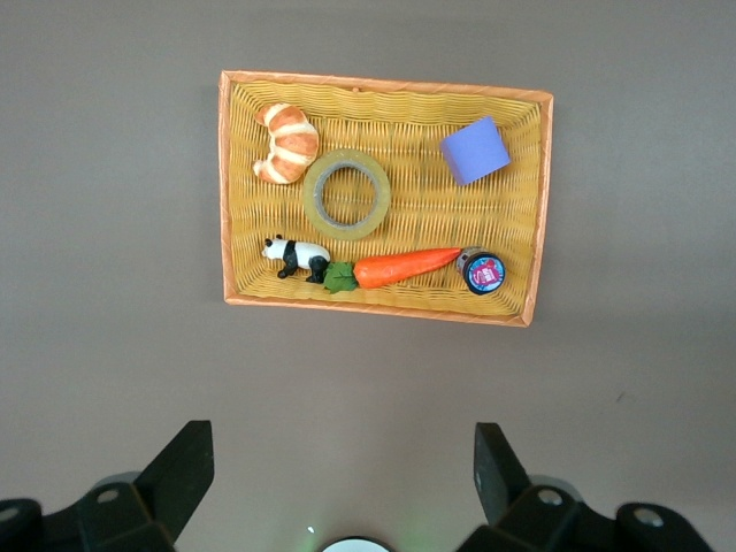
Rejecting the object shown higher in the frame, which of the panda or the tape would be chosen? the panda
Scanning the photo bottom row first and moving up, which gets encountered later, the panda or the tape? the tape
